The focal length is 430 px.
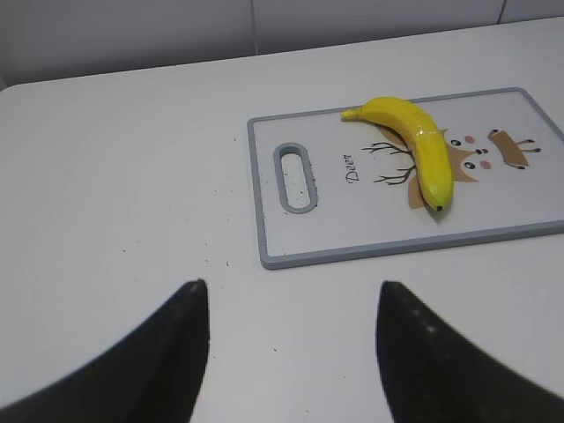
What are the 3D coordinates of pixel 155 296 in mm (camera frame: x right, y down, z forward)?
(-114, 90, 392)

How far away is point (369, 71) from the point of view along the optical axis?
62.0 centimetres

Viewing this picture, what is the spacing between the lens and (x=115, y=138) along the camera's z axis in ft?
1.792

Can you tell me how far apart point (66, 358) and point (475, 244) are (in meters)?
0.375

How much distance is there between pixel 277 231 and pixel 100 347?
0.183 m

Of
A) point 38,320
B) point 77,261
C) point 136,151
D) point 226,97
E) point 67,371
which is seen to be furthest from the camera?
point 226,97

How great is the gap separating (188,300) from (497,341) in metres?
0.327

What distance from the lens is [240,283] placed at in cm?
39.7

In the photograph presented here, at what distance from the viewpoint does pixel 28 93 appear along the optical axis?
2.051 ft

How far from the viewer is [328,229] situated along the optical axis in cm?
42.5

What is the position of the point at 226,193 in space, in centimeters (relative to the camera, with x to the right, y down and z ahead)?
(-6.1, -0.4, 47.3)

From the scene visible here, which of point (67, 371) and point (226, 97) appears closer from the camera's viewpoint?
point (67, 371)

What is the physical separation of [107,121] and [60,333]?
0.297m

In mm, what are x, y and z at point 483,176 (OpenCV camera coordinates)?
(214, -21, 465)

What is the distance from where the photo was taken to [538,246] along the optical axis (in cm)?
40.9

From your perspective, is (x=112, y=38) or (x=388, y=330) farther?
(x=112, y=38)

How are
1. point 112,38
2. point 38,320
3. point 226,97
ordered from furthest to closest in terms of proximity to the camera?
point 112,38, point 226,97, point 38,320

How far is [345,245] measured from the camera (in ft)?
1.350

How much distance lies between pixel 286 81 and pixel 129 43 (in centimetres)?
24.7

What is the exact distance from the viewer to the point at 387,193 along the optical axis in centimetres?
45.3

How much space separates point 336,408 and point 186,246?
0.664ft

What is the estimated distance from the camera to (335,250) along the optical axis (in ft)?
1.333

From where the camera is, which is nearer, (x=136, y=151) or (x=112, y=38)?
(x=136, y=151)
